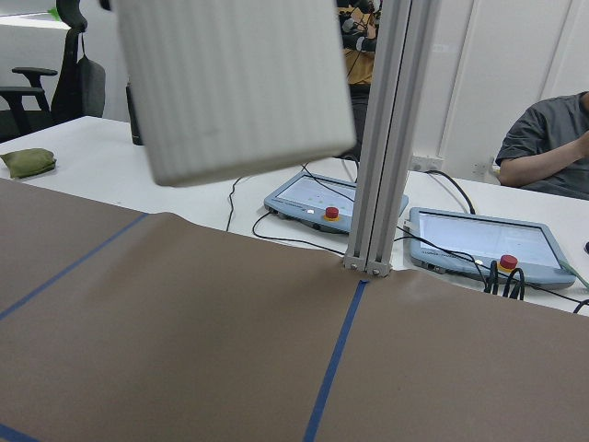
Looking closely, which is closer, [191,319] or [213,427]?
[213,427]

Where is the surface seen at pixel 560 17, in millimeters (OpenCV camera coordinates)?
(1250, -950, 1992)

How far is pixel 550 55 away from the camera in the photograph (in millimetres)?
2078

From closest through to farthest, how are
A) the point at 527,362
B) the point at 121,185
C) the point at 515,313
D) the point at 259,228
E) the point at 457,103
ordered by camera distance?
the point at 527,362 < the point at 515,313 < the point at 259,228 < the point at 121,185 < the point at 457,103

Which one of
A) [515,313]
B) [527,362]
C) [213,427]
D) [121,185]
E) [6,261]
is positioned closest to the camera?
[213,427]

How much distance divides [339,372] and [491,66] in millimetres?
2174

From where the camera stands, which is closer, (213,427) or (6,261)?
(213,427)

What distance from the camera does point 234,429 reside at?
40.4 cm

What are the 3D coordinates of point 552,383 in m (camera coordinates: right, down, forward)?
(0.285, 0.182, 0.470)

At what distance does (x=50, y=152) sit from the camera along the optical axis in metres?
1.171

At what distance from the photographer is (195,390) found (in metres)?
0.440

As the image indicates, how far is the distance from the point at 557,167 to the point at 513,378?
1155mm

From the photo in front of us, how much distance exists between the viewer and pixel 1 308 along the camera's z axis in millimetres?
530

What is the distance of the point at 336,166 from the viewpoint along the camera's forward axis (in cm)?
127.4

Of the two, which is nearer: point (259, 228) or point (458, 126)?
point (259, 228)

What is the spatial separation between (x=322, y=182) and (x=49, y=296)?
0.691 m

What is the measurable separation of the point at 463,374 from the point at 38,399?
44.7 cm

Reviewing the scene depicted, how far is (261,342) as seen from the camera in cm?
50.4

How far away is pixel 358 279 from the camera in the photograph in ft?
2.024

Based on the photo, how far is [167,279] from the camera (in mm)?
598

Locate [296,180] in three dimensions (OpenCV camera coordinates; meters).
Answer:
(0.003, -0.100, 1.097)

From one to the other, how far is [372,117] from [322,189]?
538 millimetres

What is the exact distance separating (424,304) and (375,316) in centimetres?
7.6
